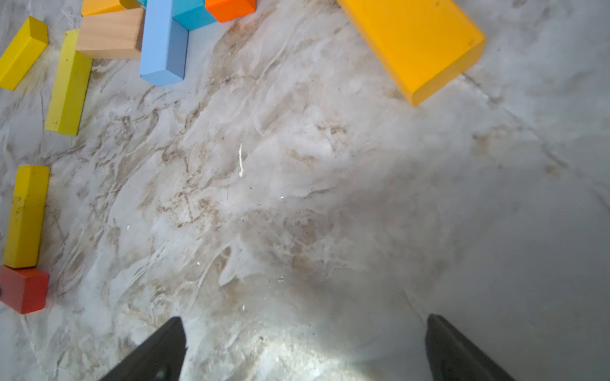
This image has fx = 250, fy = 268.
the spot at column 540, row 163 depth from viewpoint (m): 0.088
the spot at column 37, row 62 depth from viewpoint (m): 0.287
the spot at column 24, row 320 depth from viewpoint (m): 0.238
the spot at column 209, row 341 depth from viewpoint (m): 0.144
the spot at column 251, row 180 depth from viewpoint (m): 0.142
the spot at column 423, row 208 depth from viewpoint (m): 0.103
